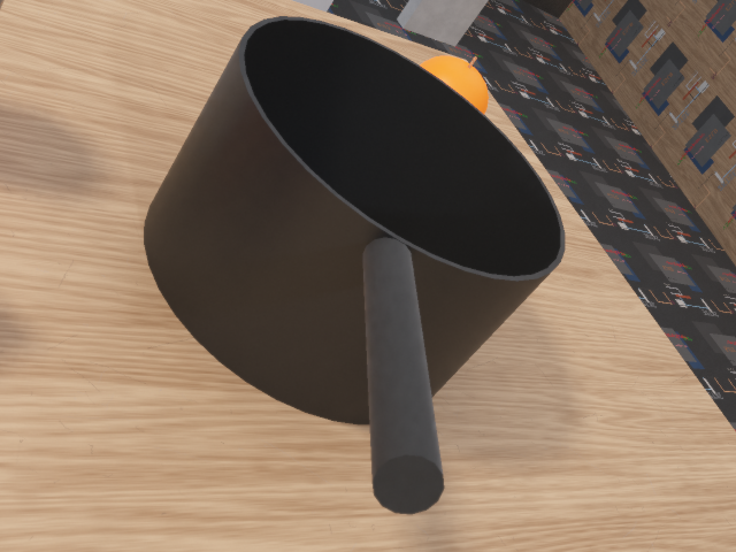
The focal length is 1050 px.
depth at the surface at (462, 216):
64.3 centimeters
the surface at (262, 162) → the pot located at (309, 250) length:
4.5 centimeters
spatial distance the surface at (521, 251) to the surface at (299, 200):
17.6 centimeters
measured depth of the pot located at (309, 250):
47.6 centimeters
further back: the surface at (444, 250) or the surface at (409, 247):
The surface at (444, 250)
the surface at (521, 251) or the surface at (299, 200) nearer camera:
The surface at (299, 200)
